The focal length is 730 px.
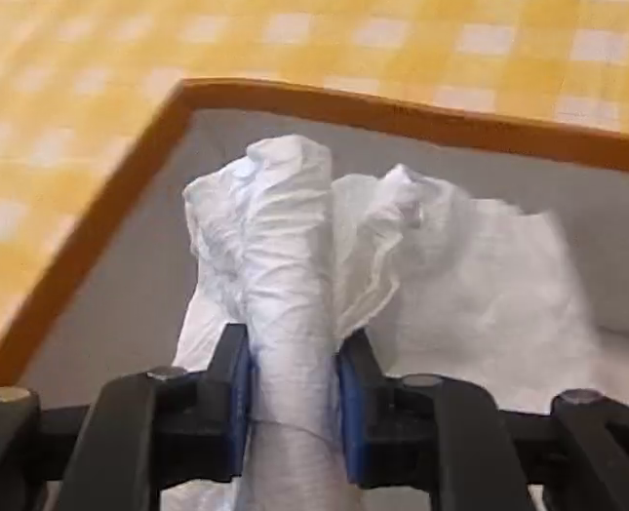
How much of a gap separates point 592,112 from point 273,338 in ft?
0.88

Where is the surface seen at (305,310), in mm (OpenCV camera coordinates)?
(-1, 9, 119)

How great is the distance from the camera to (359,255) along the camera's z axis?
0.13m

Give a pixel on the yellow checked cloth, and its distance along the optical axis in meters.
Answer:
[602,22], 0.362 meters

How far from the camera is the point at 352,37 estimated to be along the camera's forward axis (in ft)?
1.36

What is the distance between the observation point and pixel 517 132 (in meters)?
0.20

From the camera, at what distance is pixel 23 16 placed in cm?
56.8

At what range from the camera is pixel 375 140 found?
0.23 m

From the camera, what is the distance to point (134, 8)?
0.51m

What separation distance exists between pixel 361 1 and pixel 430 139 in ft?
0.81

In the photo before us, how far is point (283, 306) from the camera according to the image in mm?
119

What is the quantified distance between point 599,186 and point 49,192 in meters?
0.33

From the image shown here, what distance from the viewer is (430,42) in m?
0.39

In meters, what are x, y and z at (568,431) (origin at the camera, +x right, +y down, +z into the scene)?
(0.030, 0.021, 0.082)
